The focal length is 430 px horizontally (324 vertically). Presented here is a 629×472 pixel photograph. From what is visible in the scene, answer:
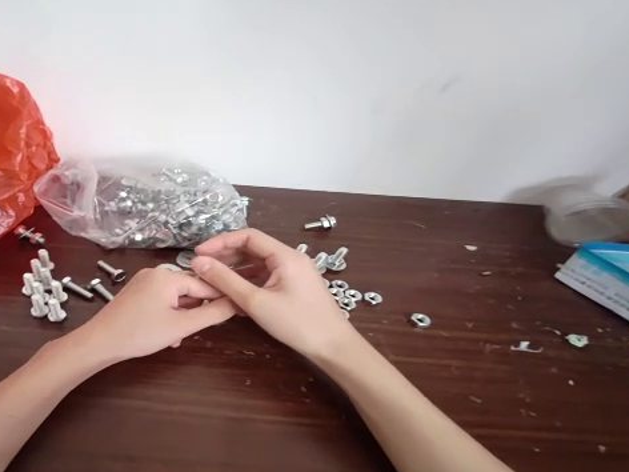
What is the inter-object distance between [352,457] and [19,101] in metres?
0.392

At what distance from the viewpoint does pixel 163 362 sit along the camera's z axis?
0.282 metres

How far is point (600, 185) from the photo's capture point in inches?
24.17

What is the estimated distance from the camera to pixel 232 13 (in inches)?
16.09

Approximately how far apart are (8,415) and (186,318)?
12.2 cm

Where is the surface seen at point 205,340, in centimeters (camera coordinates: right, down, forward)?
(-7.6, 10.2, 30.8)

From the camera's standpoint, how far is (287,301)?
269mm

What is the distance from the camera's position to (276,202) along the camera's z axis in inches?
19.16

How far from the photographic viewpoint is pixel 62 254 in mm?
327

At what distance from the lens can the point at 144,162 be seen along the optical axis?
41.7 cm

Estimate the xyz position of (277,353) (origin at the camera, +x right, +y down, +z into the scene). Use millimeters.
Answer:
(-27, 113, 320)

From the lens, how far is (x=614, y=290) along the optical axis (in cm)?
48.0

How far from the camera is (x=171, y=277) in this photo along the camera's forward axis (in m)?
0.267

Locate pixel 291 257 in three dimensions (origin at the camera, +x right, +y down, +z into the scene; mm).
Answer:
(-15, 18, 282)

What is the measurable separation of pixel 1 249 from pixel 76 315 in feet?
0.360
